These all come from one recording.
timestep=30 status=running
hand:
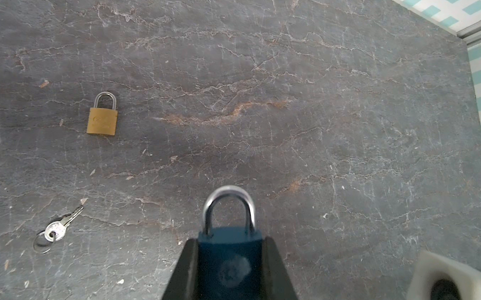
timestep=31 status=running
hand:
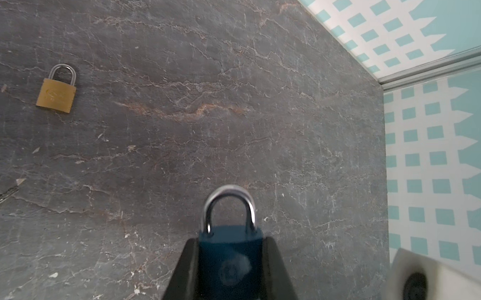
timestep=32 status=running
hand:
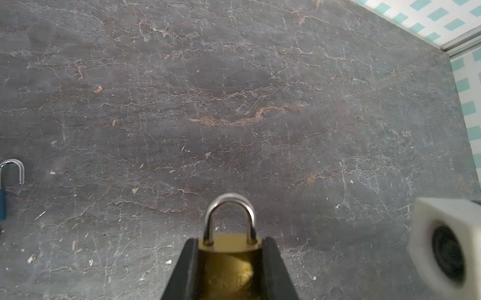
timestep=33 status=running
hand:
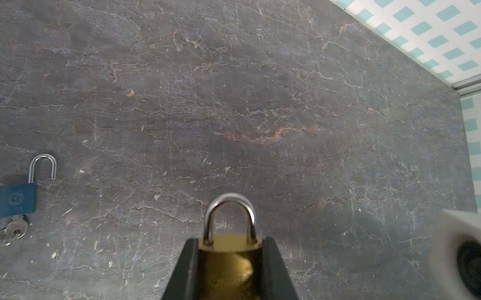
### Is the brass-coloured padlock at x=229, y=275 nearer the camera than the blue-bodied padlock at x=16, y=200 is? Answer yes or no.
Yes.

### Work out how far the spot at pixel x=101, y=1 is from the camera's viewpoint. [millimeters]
257

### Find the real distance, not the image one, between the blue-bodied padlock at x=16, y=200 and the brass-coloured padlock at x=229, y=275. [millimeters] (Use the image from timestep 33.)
219

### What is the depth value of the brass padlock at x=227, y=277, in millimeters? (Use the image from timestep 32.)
81

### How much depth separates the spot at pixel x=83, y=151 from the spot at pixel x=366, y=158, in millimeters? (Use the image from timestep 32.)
171

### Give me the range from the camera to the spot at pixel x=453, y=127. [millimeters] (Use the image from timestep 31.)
575

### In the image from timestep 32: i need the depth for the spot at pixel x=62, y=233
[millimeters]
219

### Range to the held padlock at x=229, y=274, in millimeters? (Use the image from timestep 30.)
81

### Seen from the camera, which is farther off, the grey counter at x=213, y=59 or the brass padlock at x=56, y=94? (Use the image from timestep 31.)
grey counter

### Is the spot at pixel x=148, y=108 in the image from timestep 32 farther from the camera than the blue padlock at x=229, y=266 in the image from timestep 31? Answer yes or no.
Yes.

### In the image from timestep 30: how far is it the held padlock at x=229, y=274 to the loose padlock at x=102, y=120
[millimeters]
203

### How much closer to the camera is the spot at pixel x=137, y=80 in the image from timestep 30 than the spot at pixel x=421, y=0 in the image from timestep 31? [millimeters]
224

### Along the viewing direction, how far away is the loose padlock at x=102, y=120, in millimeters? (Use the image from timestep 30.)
222

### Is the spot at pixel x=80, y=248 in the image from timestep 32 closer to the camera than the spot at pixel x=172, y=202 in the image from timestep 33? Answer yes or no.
Yes.

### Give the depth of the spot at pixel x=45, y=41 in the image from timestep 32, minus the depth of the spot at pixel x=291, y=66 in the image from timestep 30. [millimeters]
-101

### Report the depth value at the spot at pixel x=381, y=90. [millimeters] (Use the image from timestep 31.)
665

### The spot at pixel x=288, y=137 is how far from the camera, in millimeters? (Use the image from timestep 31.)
397

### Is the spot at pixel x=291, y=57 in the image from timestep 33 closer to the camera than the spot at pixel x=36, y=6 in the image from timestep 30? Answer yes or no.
No.

